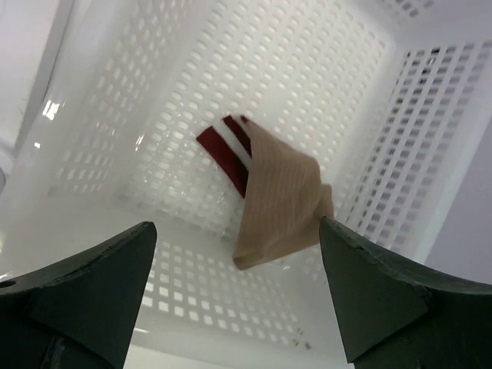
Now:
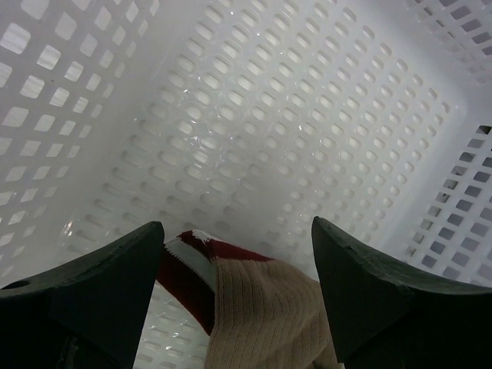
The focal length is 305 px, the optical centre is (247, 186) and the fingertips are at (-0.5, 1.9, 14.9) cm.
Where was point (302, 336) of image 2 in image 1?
[305, 187]
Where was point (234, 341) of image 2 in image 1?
[263, 183]
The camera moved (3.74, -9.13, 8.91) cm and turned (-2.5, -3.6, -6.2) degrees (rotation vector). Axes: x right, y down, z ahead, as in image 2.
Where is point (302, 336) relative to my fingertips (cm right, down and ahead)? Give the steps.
Match in image 1: (305, 187)
Lens distortion: small
Without the rotation = (305, 187) rotated by (2.5, 3.6, 6.2) degrees = (325, 181)
Disparity in y = 181 - 336 = -155 px
Pixels from centre = 181 - 186 = -5 px
Depth = (focal length * move down - pixels from centre * move ahead) / disparity = (305 * (-9.13) - (-5) * 8.91) / (-155) = (-2784.65 - (-44.55)) / (-155) = -2740.1 / (-155) = 17.7 cm
Right of the camera = (x - centre x) * depth / focal length = (302 - 247) * 17.7 / 305 = 3.2 cm
Down from the camera = (y - centre y) * depth / focal length = (336 - 186) * 17.7 / 305 = 8.7 cm
Offset = (right, down, depth) - fingertips = (3.2, 8.7, 17.7) - (-0.5, 1.9, 14.9) = (3.7, 6.8, 2.8) cm
Is that point where the fingertips would close? no
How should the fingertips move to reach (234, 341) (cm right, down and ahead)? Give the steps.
Match in image 1: (263, 183)
Lens distortion: small
Without the rotation = (263, 183) rotated by (2.5, 3.6, 6.2) degrees = (283, 172)
Disparity in y = 172 - 341 = -169 px
Pixels from centre = 172 - 186 = -14 px
Depth = (focal length * move down - pixels from centre * move ahead) / disparity = (305 * (-9.13) - (-14) * 8.91) / (-169) = (-2784.65 - (-124.74)) / (-169) = -2659.91 / (-169) = 15.7 cm
Right of the camera = (x - centre x) * depth / focal length = (234 - 247) * 15.7 / 305 = -0.7 cm
Down from the camera = (y - centre y) * depth / focal length = (341 - 186) * 15.7 / 305 = 8.0 cm
Offset = (right, down, depth) - fingertips = (-0.7, 8.0, 15.7) - (-0.5, 1.9, 14.9) = (-0.2, 6.1, 0.8) cm
Is that point where the fingertips would close? no
